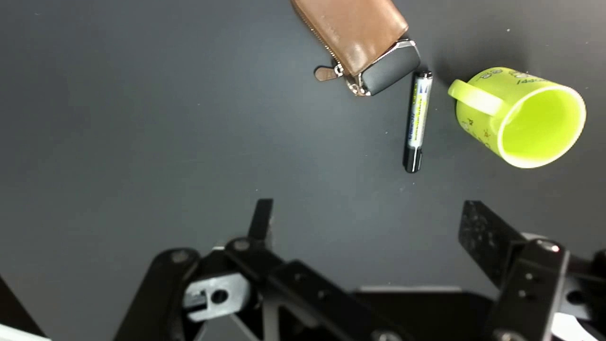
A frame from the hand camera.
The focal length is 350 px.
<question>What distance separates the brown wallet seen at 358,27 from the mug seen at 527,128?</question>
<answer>approximately 223 millimeters</answer>
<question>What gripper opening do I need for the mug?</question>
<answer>approximately 88 millimeters</answer>
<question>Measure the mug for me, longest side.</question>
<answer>approximately 129 millimeters</answer>
